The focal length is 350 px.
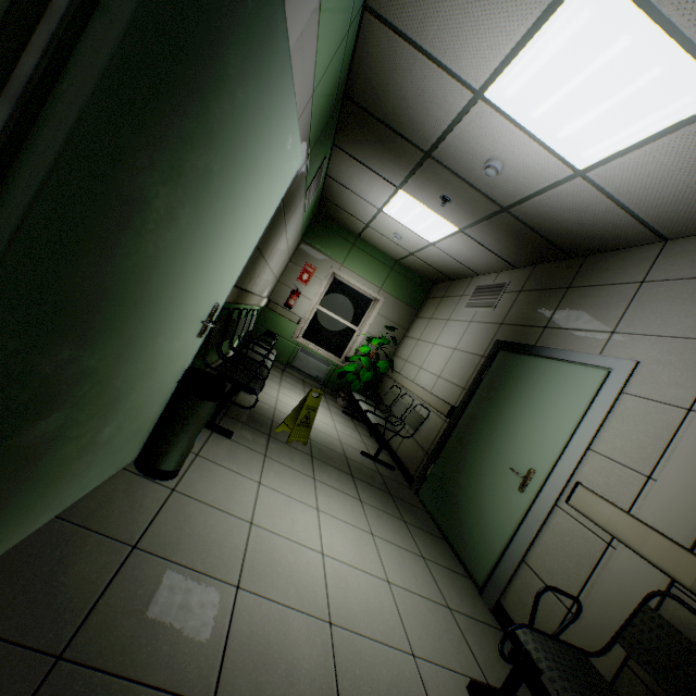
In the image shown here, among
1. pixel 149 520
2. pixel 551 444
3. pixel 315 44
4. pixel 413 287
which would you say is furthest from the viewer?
pixel 413 287

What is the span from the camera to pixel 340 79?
9.69 ft

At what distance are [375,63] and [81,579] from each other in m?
3.67

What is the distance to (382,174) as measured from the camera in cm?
439

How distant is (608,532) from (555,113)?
2.76 meters

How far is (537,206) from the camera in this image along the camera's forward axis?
11.0 feet

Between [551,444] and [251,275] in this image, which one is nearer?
[551,444]

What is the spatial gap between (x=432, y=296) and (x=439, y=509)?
4.80 meters

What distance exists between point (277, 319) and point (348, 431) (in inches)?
121

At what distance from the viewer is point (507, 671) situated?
209 centimetres

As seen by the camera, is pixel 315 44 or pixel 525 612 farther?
pixel 525 612

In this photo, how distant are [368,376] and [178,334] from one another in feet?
17.3

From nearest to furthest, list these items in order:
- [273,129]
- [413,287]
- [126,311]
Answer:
[126,311], [273,129], [413,287]

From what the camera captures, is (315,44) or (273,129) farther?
(315,44)

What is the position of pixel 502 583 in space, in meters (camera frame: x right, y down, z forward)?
(1.19, 1.80, 2.66)

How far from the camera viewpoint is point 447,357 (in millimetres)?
5441

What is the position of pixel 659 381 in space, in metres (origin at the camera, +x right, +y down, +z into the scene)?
(2.15, 0.23, 2.41)

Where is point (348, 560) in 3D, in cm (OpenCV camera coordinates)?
(0, 140, 229)

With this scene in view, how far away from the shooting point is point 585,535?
2.33 m

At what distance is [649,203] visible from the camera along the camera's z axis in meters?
2.64

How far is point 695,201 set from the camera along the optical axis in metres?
2.42

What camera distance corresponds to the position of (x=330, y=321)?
303 inches

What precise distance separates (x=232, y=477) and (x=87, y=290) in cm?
191
